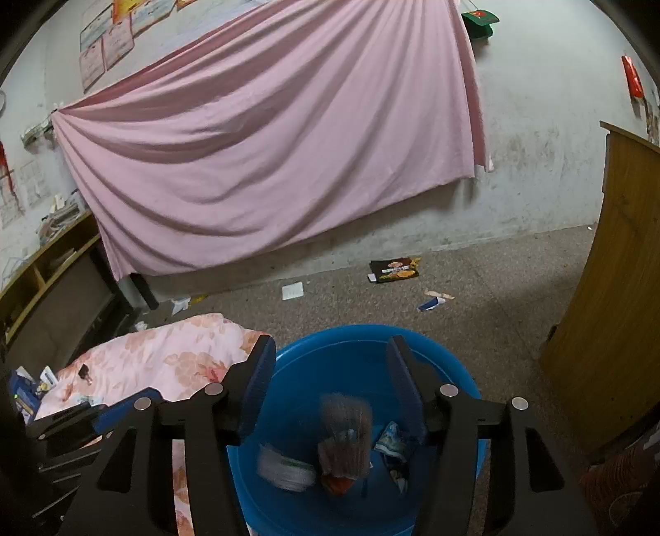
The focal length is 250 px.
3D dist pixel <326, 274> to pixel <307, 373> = 87.9 centimetres
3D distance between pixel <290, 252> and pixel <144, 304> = 104.1 centimetres
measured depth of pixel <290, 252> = 113.1 centimetres
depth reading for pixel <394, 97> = 69.2 centimetres
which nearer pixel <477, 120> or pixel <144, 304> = Pixel <477, 120>
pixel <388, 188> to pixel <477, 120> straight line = 45.5 centimetres
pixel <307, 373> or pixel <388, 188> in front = Pixel <307, 373>
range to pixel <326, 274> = 117.8 centimetres
